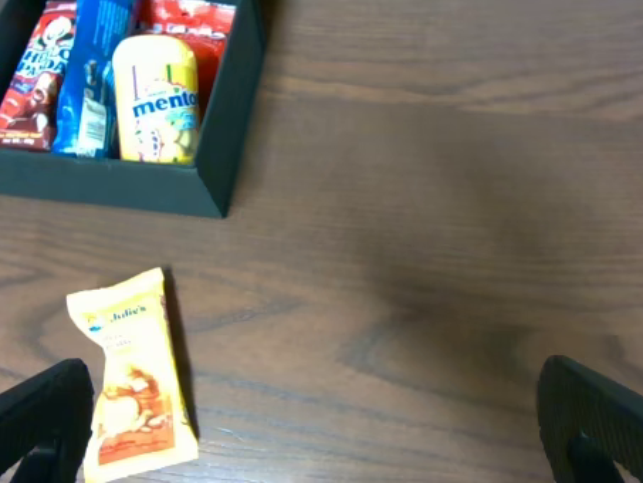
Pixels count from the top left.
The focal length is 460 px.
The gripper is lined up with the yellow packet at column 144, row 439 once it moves 0.10 m to the left and 0.16 m down.
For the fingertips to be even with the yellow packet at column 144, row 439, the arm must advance 0.13 m.
